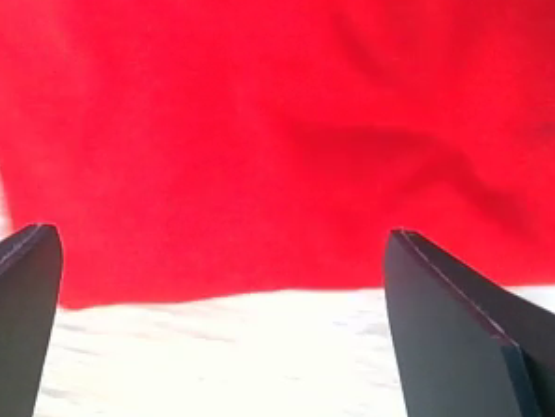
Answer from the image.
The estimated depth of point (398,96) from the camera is 24.0 cm.
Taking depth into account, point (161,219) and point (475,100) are 13.4 cm apart.
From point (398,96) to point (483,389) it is 15.6 cm.
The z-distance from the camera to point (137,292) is 31.9 cm.
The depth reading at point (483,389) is 9.6 cm.
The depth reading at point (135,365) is 37.8 cm.
